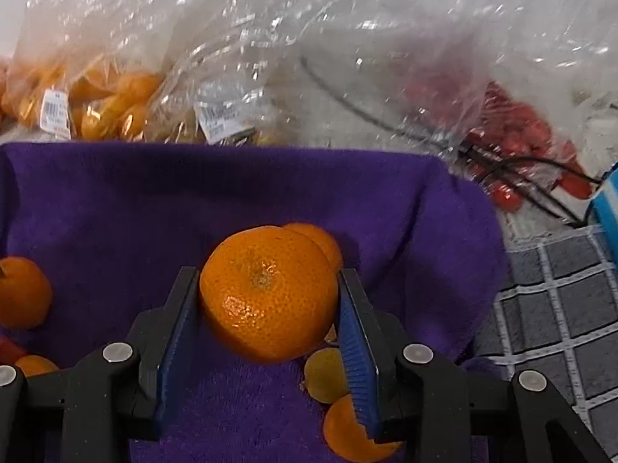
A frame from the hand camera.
With +z pointing forward from the camera, does the tangerine at column 269, row 303 have the greater z coordinate compared with the yellowish fruit at column 325, row 374?
No
The grey checked cloth at column 567, row 319 would fall on which page of a book spread, left or right, if the image is printed as-is?
Right
Flicking between left and right images of a stereo camera here, which would appear to jump more: the tangerine at column 269, row 303 or the yellowish fruit at column 325, row 374?
The tangerine
If a curtain were drawn across the photo starting from the right edge, would the grey checked cloth at column 567, row 319 be hidden before the centre is?
Yes
